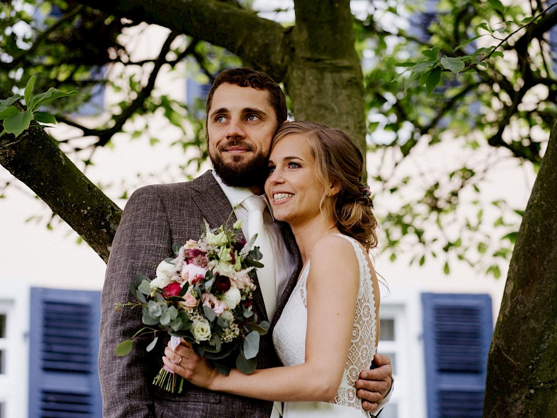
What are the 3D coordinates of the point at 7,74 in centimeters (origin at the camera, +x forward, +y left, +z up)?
(481, 163, 81)

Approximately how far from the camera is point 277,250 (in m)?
2.71

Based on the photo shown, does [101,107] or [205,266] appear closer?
[205,266]

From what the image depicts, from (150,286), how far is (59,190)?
66 centimetres

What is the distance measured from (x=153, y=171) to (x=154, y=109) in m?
1.48

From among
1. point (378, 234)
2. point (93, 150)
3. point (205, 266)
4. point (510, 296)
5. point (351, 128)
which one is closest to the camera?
point (205, 266)

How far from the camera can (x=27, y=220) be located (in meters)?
5.00

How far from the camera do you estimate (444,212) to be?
5.45 meters

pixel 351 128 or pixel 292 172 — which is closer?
pixel 292 172

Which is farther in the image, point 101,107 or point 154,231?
point 101,107

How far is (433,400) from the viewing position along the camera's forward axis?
6.39m

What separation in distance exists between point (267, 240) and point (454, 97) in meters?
3.00

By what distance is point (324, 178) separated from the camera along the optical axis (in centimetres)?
269

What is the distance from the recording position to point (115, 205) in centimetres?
281

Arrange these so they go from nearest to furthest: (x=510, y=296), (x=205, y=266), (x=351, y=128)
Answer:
(x=205, y=266)
(x=510, y=296)
(x=351, y=128)

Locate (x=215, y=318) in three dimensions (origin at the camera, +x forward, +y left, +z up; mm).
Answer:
(2105, 166, -290)

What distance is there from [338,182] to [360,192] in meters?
0.12

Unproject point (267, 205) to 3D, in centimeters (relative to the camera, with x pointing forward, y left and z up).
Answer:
(279, 4, 1)

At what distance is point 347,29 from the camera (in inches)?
140

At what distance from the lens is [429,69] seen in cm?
263

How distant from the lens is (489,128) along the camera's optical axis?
5843 millimetres

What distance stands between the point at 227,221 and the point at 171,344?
16.2 inches

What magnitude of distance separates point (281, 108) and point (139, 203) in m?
0.72
